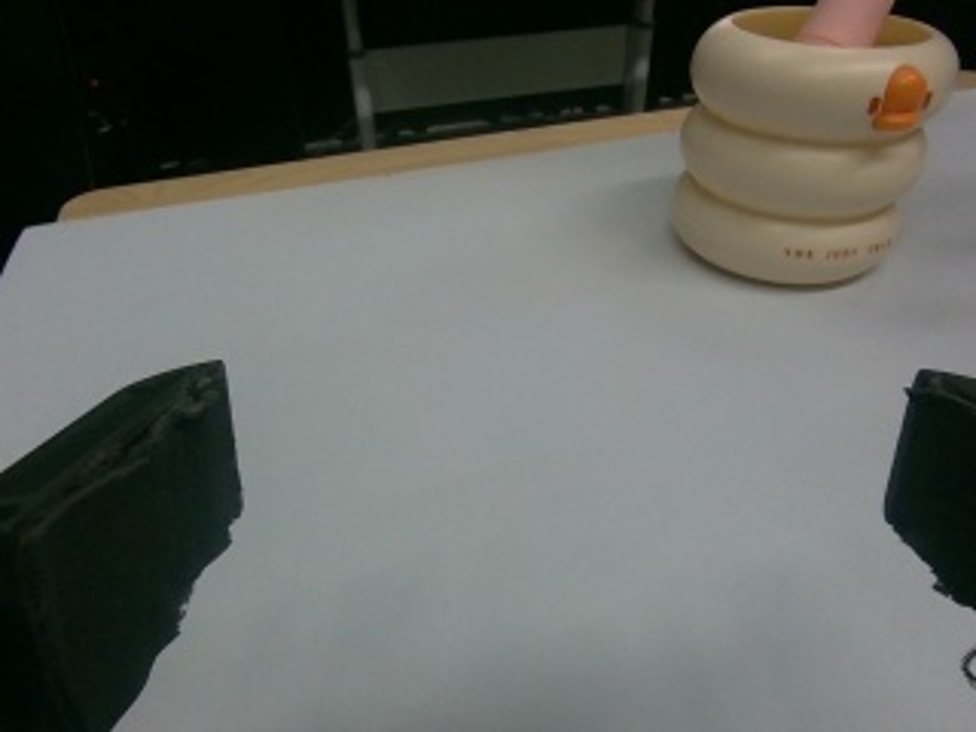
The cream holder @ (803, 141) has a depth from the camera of 25.6 centimeters.
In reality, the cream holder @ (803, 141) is 9.7 centimeters wide.
